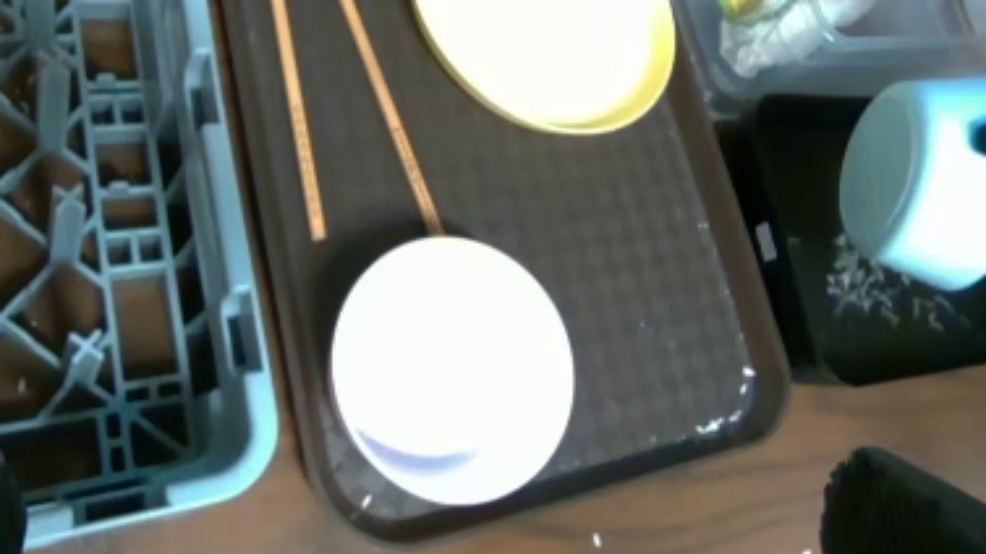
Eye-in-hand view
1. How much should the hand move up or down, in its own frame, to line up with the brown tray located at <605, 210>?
The TCP, moving up or down in the end effector's frame to center on the brown tray located at <605, 210>, needs to go 15.7 cm down.
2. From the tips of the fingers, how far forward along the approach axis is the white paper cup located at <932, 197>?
30.4 cm along the approach axis.
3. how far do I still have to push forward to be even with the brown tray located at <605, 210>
38.1 cm forward.
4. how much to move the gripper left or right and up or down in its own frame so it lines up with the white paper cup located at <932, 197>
It's 25.8 cm to the right and 11.0 cm down in the gripper's frame.
